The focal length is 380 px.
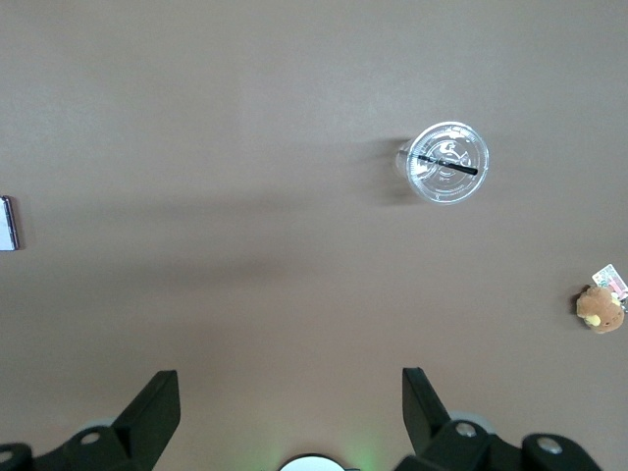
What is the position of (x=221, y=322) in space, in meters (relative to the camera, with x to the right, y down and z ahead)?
(-0.161, 0.144, 0.640)

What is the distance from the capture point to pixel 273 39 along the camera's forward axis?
1.781 ft

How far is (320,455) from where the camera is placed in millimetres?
705

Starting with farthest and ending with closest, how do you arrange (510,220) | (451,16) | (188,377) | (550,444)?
(188,377)
(510,220)
(451,16)
(550,444)

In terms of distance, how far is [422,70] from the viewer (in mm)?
554

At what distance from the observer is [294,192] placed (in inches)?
23.34

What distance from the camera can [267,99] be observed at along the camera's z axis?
1.841ft

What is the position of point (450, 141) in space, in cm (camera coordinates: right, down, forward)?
(15.8, -11.2, 44.4)

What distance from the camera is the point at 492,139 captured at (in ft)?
1.898

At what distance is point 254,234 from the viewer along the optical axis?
0.607m

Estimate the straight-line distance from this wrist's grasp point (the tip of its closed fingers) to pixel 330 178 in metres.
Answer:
0.452

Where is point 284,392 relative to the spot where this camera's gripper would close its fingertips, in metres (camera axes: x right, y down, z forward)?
(-0.047, 0.218, 0.509)

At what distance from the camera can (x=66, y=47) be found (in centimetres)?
54.1

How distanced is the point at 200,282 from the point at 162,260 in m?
0.070

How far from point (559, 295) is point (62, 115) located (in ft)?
2.772

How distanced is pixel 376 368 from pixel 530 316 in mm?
279

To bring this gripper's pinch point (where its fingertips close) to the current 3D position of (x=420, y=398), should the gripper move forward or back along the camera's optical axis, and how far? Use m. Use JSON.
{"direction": "back", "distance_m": 0.041}

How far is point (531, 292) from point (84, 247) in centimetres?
74.1

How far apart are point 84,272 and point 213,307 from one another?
217 millimetres

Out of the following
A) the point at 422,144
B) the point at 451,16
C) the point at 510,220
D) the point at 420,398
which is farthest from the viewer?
the point at 510,220

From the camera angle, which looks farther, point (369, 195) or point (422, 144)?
point (369, 195)

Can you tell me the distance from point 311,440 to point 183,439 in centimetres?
23.4

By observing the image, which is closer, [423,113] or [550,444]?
[550,444]

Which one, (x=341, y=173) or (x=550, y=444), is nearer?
(x=550, y=444)

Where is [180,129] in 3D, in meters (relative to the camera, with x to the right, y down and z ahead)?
(-0.205, -0.163, 0.569)

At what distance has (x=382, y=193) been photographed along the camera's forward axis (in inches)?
23.43

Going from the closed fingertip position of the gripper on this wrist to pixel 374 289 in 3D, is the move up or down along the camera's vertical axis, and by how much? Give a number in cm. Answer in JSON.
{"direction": "down", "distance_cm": 2.8}
